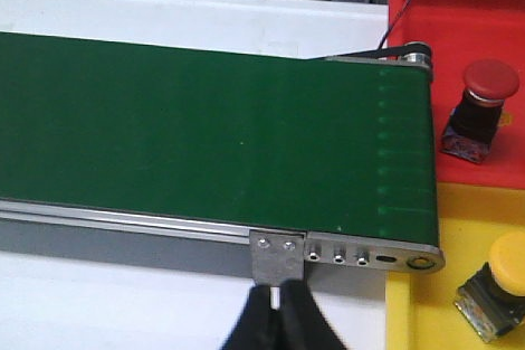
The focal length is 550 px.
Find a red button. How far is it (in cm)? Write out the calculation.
Location: (489, 77)
Opposite edges: (464, 79), (518, 79)
Size in pixels = 518 − 464 = 54 px
Real size ≈ 3.6 cm
Depth = focal length × real size ÷ size in pixels = 550 × 3.6 ÷ 54 = 36.7 cm
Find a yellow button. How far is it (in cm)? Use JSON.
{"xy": [524, 262], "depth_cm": 29.5}
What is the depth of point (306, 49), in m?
0.518
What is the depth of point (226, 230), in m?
0.326
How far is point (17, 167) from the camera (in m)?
0.351
